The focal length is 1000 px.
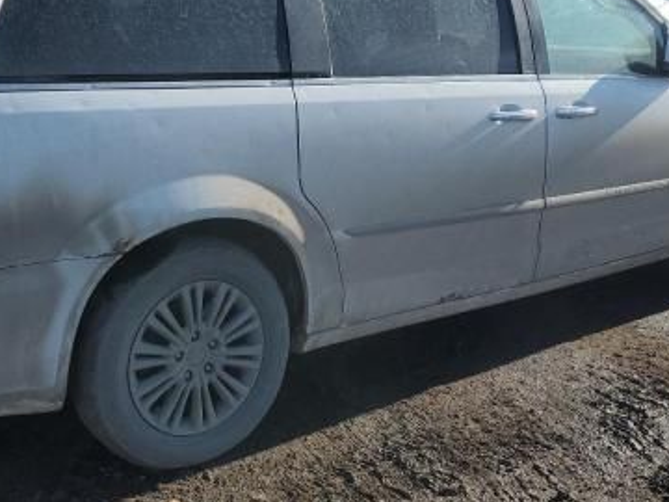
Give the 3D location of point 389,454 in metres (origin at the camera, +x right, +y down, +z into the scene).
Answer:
(0.19, 0.71, 3.59)

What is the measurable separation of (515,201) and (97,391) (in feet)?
6.21

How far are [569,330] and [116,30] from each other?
2743 mm

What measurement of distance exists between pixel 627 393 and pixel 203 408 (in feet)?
5.75

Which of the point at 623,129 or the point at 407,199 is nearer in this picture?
the point at 407,199

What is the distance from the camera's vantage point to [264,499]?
3287 millimetres

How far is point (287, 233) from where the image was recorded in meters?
3.45

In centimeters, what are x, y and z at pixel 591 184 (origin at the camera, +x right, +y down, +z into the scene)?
(113, -29, 448)

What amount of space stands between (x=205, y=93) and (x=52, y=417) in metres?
1.46

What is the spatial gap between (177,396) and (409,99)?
4.56ft

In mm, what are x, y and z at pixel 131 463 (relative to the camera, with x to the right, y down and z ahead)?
(-698, 727, 3457)

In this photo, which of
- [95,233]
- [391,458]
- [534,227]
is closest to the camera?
[95,233]

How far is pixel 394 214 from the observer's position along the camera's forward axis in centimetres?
375

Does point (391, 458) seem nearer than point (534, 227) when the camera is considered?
Yes

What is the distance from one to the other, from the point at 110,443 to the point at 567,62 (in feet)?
8.44

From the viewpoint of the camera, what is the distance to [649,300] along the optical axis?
211 inches

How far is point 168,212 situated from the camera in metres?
3.12

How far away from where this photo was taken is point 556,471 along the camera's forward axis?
350cm

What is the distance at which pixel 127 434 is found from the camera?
10.8ft

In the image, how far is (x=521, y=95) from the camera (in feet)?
13.6

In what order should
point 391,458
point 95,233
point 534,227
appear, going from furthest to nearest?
1. point 534,227
2. point 391,458
3. point 95,233

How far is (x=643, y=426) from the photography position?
12.6 feet

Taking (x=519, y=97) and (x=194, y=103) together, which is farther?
(x=519, y=97)
